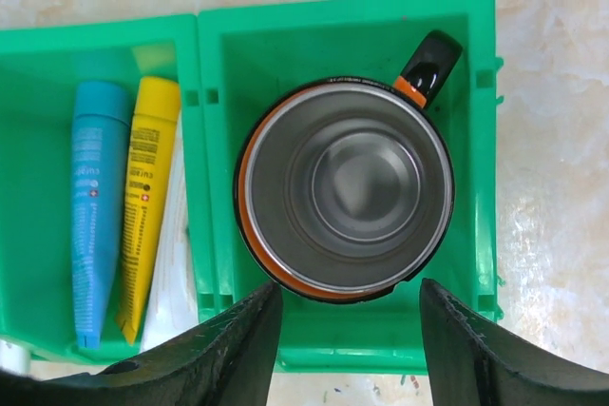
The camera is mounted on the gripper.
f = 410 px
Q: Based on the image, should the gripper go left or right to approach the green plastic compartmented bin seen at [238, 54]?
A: left
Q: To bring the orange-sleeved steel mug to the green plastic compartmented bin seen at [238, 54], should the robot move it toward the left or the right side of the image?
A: left
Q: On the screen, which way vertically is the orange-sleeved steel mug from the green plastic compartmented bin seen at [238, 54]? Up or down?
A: down
